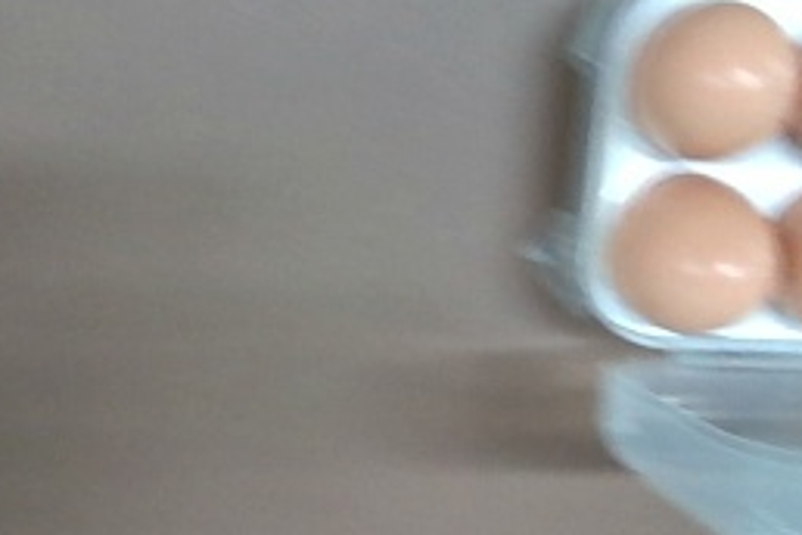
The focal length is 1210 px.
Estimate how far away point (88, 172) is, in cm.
33.8
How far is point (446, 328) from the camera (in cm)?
35.9
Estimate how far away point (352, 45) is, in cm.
33.7
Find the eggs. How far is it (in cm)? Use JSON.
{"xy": [719, 85], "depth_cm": 29.5}
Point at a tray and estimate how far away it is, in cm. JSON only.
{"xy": [601, 153], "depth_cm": 32.2}
